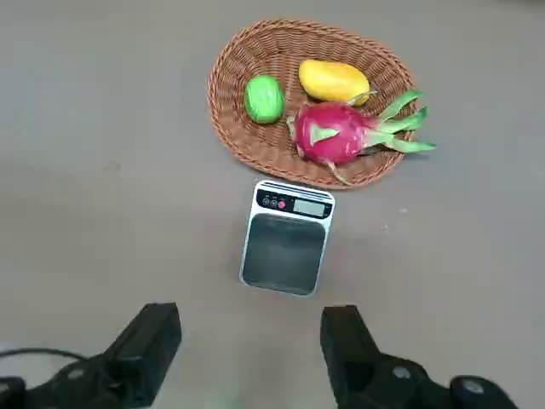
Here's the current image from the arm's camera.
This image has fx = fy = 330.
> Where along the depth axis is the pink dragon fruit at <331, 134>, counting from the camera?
Approximately 0.48 m.
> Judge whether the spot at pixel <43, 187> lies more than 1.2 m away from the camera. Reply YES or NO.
NO.
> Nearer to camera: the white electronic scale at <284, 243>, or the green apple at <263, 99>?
The green apple.
